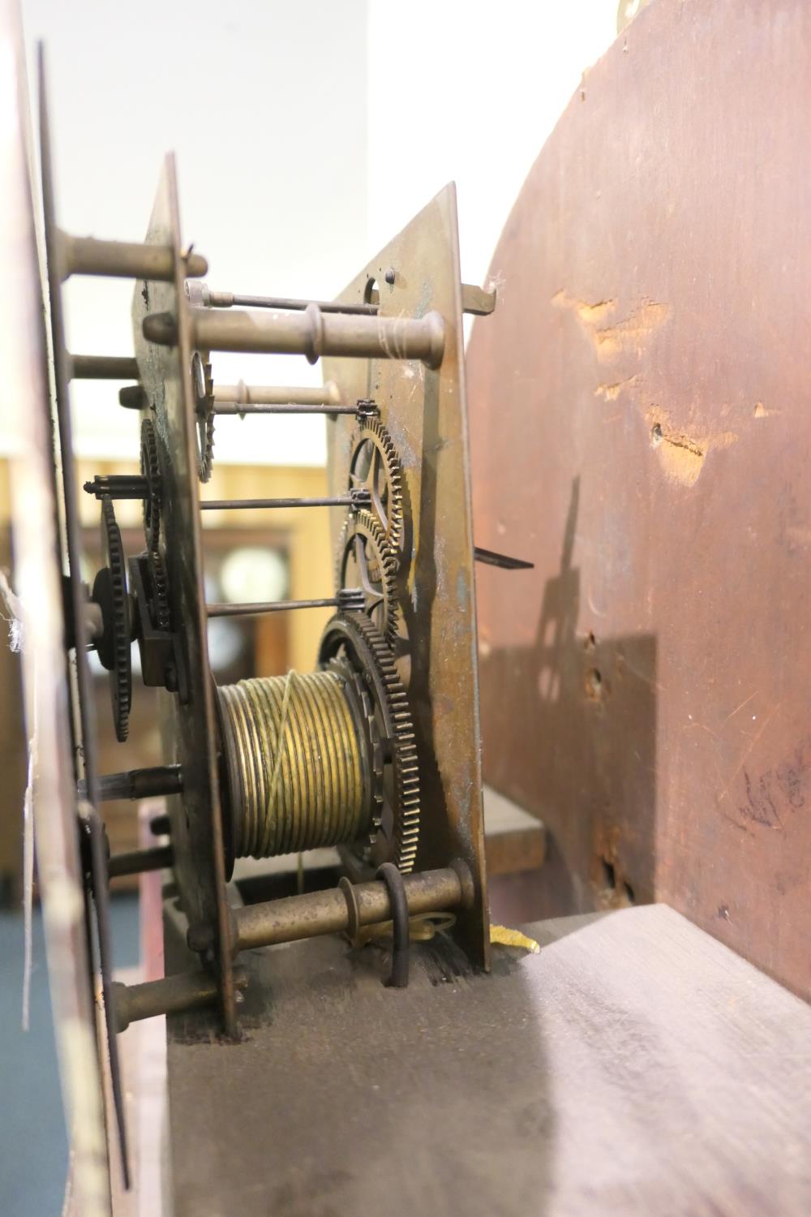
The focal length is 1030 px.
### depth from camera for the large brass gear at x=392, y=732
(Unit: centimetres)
~21.8 centimetres

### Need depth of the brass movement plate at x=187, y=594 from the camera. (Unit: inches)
~7.5 inches

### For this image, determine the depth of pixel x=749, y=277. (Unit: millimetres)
~201 millimetres

